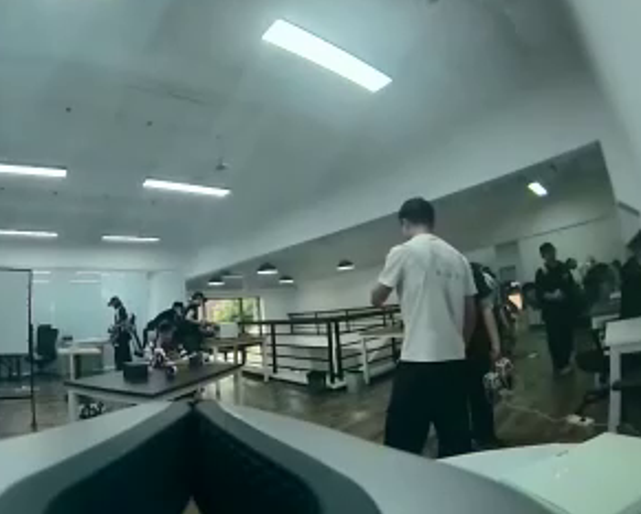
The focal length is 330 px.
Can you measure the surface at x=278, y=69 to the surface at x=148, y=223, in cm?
Just about 389.3 centimetres.
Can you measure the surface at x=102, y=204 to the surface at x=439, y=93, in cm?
Just about 546.5 centimetres.
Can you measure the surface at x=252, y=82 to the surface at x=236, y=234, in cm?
Just about 357.2 centimetres.
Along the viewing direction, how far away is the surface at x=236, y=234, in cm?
Looks like 623.9 centimetres.
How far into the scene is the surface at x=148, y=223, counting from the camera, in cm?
The surface at x=148, y=223 sits about 543.9 centimetres away.
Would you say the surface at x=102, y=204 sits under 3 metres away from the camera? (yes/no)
No.
